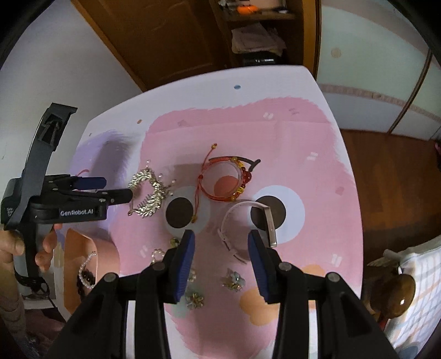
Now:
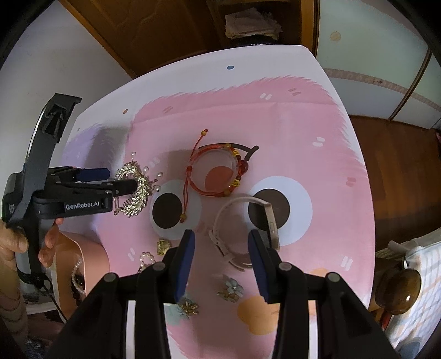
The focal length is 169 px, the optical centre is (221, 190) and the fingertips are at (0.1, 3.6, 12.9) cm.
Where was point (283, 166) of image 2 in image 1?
[282, 176]
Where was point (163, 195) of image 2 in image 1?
[176, 199]
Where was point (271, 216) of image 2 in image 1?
[269, 218]
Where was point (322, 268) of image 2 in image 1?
[315, 264]
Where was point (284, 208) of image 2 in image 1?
[281, 212]
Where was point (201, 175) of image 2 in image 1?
[210, 183]
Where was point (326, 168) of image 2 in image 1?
[318, 179]
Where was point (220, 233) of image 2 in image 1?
[226, 232]
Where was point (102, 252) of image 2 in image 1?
[114, 249]
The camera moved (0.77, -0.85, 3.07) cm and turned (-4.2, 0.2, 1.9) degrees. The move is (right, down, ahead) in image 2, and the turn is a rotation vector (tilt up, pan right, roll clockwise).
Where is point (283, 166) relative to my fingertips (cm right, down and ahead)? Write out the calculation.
Same point in image 1: (282, 176)
Lens distortion: small
Without the rotation = (282, 176) rotated by (4.2, -0.2, -1.9) degrees = (281, 161)
Disparity in y = 161 - 166 = -5 px, too small to triangulate
Estimated depth: about 16.7 cm
Right of the camera: about 6.5 cm
Down from the camera: about -2.5 cm
From the fingertips = (right, down, depth) - fingertips = (6.5, -2.5, 16.7) - (0.1, 3.6, 12.9) = (6.4, -6.1, 3.8) cm
Between the fingers? no
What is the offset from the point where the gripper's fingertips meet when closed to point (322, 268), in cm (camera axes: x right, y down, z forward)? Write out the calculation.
Same point in image 1: (315, 264)
Lens distortion: too large to triangulate
Estimated depth: about 13.0 cm
Right of the camera: about 9.9 cm
Down from the camera: about 7.6 cm
From the fingertips = (right, down, depth) - fingertips = (9.9, 7.6, 13.0) - (0.1, 3.6, 12.9) = (9.8, 4.0, 0.1) cm
Between the fingers? no
